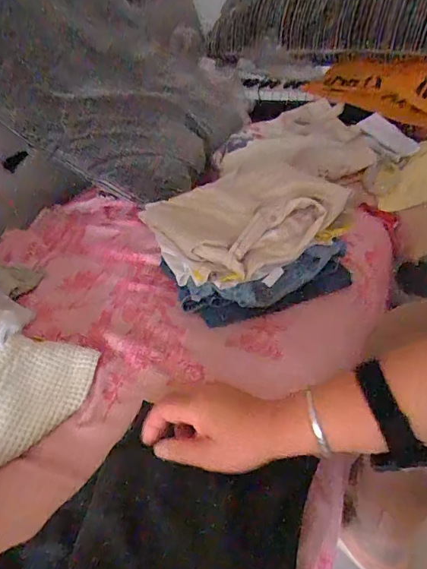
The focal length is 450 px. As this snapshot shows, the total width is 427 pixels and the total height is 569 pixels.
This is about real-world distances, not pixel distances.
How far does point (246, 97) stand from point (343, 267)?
2.080 ft

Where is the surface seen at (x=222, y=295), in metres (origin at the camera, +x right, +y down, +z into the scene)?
(0.012, 0.015, 0.615)

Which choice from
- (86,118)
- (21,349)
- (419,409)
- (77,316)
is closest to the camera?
(419,409)

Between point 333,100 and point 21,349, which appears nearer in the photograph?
point 21,349

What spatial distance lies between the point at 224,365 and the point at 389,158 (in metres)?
0.656

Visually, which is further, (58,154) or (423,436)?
(58,154)

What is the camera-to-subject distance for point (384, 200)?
3.083 feet

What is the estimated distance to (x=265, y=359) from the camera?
0.579m

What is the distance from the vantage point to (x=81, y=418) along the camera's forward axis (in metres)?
0.533

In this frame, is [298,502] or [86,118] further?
[86,118]

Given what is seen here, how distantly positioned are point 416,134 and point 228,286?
681 mm

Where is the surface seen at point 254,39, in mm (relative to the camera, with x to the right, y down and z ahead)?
(103, -617, 1139)

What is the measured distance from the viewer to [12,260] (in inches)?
33.12

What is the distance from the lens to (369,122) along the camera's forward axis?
0.990 metres

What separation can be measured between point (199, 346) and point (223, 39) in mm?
996

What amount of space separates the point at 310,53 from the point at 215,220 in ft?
2.488

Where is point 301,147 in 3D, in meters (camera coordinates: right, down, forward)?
(0.196, -0.305, 1.000)

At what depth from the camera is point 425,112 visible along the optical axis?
39.52 inches

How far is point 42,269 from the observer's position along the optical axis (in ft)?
2.630

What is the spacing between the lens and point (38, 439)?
0.509 meters

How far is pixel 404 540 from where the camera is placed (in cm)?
66.6

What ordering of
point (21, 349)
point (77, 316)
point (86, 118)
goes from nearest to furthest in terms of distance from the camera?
1. point (21, 349)
2. point (77, 316)
3. point (86, 118)

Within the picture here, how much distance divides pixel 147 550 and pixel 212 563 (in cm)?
5.9
